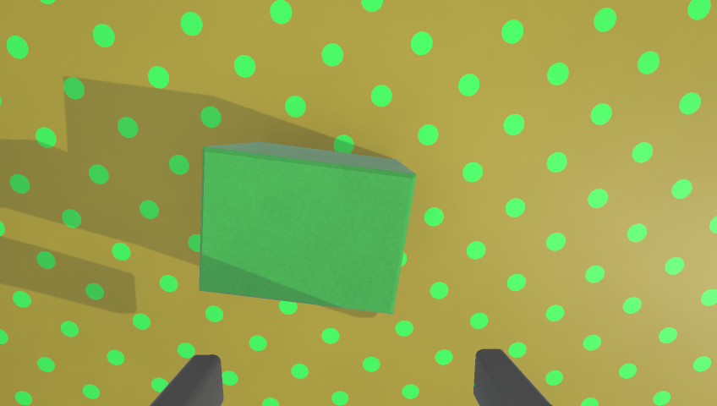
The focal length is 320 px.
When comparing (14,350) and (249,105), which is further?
(14,350)

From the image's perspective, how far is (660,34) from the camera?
4.28 inches

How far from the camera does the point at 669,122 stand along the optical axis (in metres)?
0.115

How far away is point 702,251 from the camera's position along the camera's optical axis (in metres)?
0.125

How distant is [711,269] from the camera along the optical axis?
12.6 cm

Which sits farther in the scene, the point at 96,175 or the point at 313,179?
the point at 96,175

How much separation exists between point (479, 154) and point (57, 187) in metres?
0.159

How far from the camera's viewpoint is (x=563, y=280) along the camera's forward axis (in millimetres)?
128

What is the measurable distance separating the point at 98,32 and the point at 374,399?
0.176m

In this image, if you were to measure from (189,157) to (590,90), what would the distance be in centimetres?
14.6

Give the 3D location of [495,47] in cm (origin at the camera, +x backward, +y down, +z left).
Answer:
(-11.0, -5.3, -4.7)

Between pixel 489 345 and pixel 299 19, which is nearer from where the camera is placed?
pixel 299 19

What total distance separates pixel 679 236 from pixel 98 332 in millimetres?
237

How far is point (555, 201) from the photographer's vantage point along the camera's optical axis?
121mm

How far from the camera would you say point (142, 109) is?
0.115 meters

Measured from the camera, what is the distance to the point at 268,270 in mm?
79

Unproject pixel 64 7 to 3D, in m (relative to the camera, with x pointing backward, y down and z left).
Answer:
(-0.108, -0.066, 0.099)
